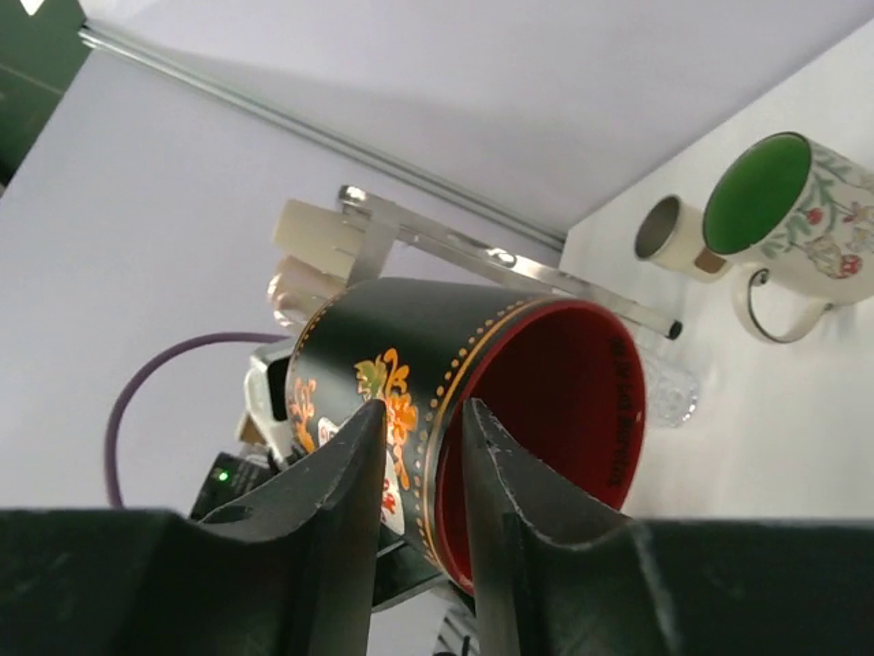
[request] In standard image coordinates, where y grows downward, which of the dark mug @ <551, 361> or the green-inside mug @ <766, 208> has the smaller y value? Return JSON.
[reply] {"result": "the green-inside mug"}
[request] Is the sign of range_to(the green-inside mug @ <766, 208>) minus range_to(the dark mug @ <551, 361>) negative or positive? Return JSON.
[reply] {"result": "positive"}
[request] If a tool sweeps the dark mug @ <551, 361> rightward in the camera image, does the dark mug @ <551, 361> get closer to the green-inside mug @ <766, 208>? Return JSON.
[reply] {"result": "yes"}
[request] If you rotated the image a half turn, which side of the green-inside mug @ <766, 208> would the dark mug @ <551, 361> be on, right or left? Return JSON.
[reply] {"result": "right"}
